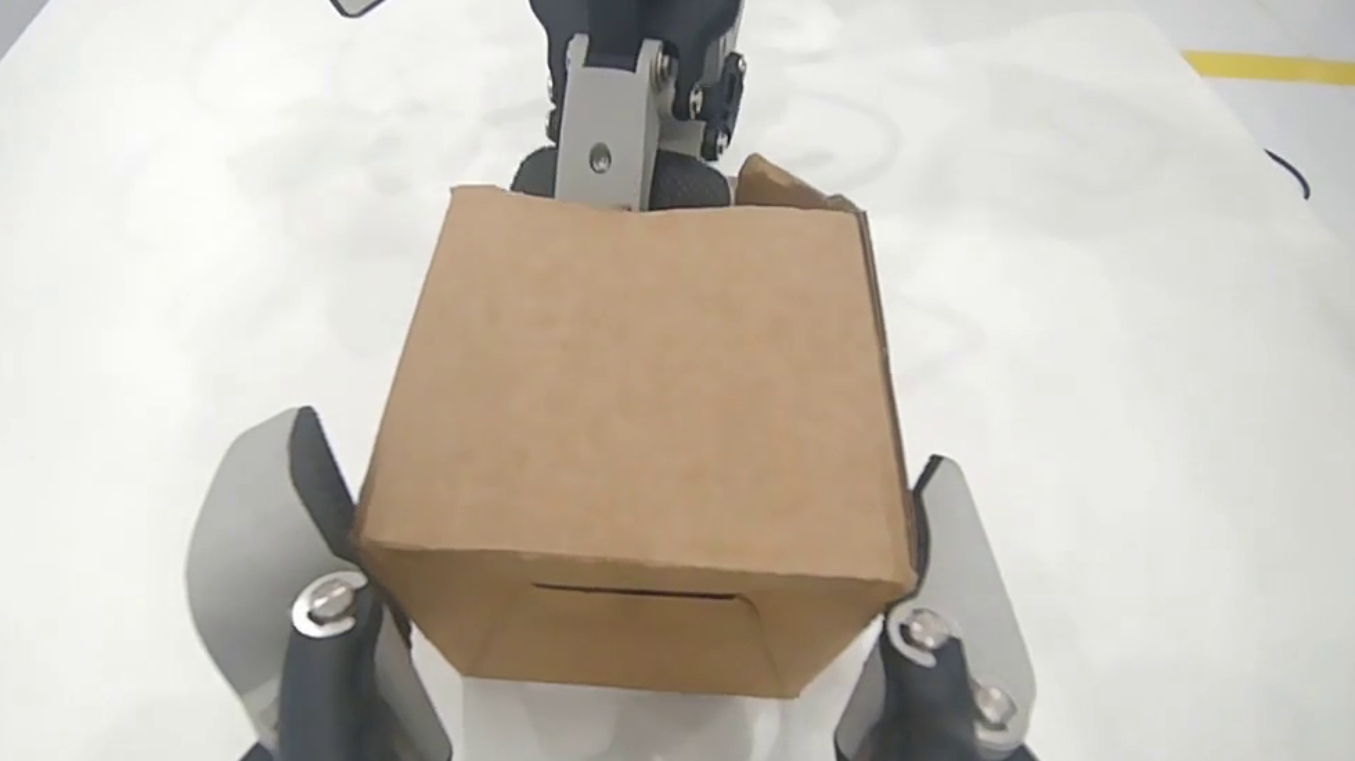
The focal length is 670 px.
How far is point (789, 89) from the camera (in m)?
0.293
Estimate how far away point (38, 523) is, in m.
0.177
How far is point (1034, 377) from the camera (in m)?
0.214
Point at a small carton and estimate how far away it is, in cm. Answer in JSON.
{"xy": [637, 388], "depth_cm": 10.3}
